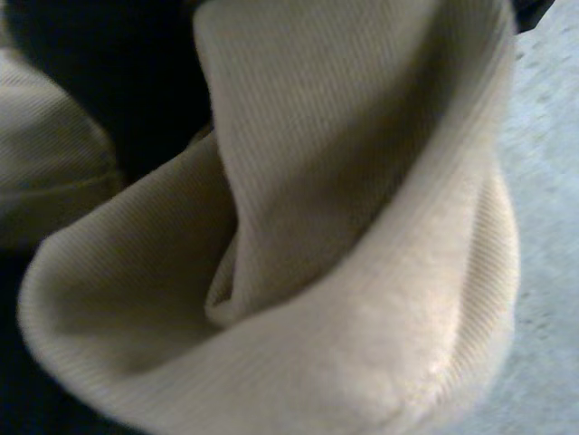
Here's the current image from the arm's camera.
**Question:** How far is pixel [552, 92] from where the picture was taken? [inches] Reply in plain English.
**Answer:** Measured from the camera, pixel [552, 92] is 18.0 in away.

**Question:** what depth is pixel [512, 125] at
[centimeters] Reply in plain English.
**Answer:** Seen from the camera, pixel [512, 125] lies at a depth of 46.6 cm.

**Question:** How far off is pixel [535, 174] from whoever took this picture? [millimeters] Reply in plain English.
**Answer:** Along the camera's viewing axis, pixel [535, 174] is 472 mm out.

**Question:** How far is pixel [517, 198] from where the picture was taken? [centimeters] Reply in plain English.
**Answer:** The estimated depth of pixel [517, 198] from the camera is 47.8 cm.

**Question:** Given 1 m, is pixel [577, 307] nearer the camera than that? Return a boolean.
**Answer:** true

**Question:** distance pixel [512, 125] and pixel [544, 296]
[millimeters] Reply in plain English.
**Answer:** Straight-line distance, pixel [512, 125] to pixel [544, 296]: 242 mm.

